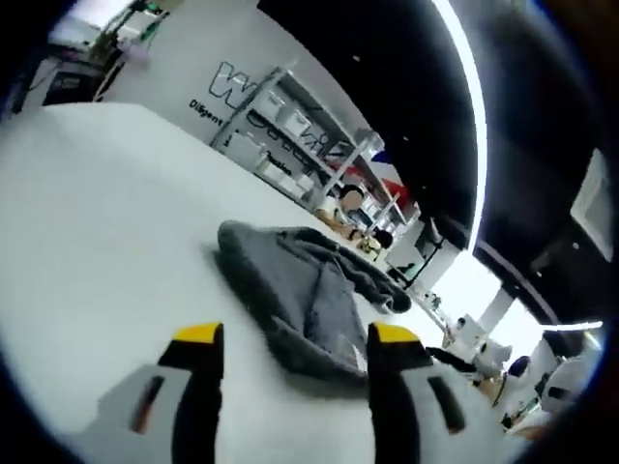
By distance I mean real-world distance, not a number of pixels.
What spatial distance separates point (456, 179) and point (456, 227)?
7.645 ft

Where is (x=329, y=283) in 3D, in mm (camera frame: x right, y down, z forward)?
(43, 84, 315)

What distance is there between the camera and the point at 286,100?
2372 millimetres

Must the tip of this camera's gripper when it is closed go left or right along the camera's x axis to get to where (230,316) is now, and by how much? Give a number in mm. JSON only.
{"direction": "left", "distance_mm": 58}

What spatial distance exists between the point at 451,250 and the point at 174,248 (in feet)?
22.07

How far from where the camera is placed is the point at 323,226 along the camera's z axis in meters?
1.35

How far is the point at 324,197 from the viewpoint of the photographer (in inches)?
73.16

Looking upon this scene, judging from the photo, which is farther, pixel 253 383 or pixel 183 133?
pixel 183 133

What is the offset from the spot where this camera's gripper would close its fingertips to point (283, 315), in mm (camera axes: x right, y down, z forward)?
(-13, 19, 33)

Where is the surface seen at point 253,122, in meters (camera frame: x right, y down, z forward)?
(-0.651, -1.456, 2.384)

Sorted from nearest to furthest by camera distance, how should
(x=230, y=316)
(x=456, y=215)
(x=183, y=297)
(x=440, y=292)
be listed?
(x=183, y=297) → (x=230, y=316) → (x=456, y=215) → (x=440, y=292)

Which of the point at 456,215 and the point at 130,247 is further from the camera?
the point at 456,215

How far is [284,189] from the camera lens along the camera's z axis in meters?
2.47

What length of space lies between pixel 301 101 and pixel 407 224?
391.6 cm

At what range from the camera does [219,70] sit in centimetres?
175.3

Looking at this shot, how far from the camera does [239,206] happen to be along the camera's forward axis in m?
0.43

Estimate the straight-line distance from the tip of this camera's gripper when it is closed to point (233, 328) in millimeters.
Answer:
64

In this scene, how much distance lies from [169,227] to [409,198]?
5.88 meters

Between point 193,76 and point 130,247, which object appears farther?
point 193,76

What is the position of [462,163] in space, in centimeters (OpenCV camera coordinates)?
(266.1, -112.0, 245.0)

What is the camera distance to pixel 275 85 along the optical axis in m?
2.17

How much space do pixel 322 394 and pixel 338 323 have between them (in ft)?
0.33

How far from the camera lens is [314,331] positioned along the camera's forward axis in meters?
0.17

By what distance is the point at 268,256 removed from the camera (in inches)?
9.32

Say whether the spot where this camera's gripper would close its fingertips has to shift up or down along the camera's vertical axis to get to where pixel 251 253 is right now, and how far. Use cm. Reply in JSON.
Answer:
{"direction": "up", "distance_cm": 2.8}

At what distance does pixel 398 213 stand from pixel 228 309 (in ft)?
14.81

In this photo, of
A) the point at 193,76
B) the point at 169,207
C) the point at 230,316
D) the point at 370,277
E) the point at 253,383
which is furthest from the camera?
the point at 193,76
